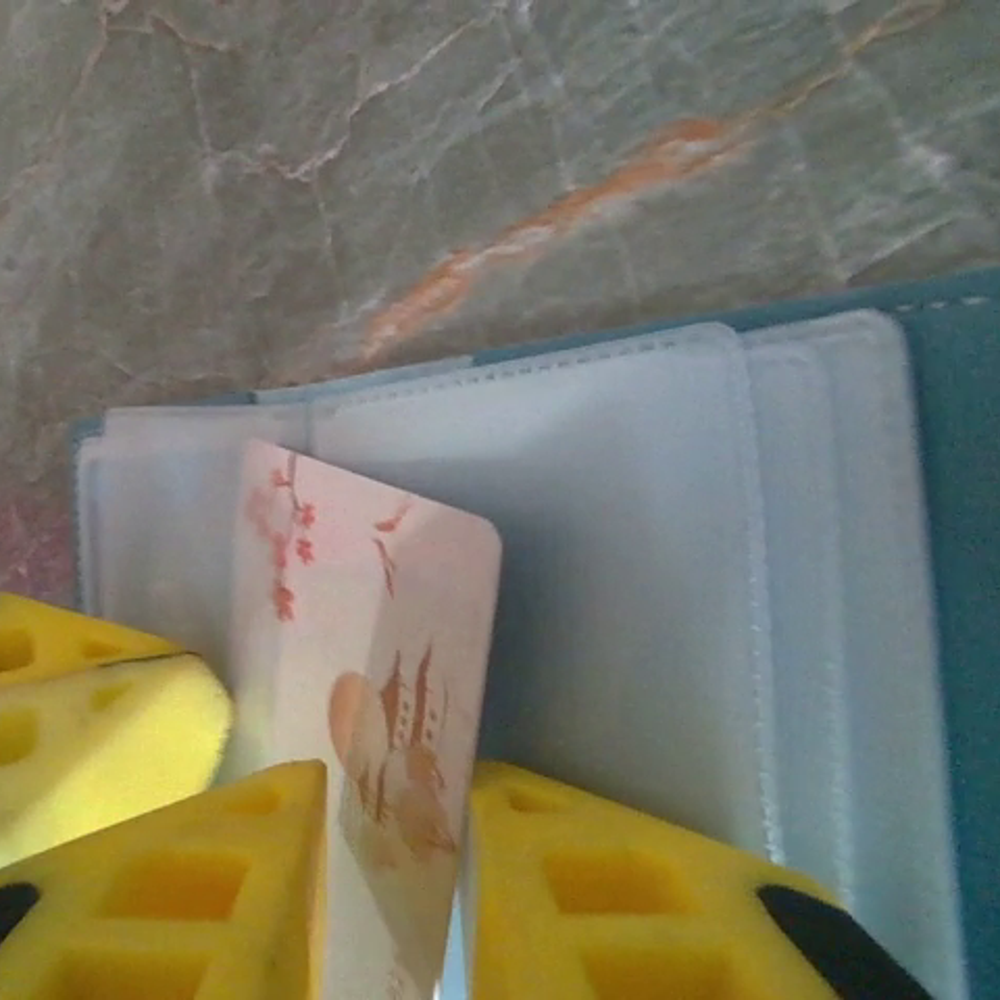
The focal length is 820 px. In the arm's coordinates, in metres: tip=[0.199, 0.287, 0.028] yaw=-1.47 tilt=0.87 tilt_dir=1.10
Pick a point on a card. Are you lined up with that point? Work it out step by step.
Card: pixel (365, 582)
Going straight down, the gripper lands at: (397, 799)
Error right in the image ≈ -0.007 m
Error up in the image ≈ 0.024 m
Image right, in the arm's axes = (cos(yaw), sin(yaw)) = (cos(-1.47), sin(-1.47)) = (0.101, -0.995)
Image up, in the arm's axes = (-sin(yaw), cos(yaw)) = (0.995, 0.101)
Move = error right × image right + error up × image up = -0.007 × (0.101, -0.995) + 0.024 × (0.995, 0.101) = (0.023, 0.009) m
New position = tip + move = (0.199, 0.287) + (0.023, 0.009) = (0.222, 0.296) m
Distance to move = √(0.023² + 0.009²) = 0.025 m
Lined up (within 0.02 m)? 0.025 ≥ 0.02, so no
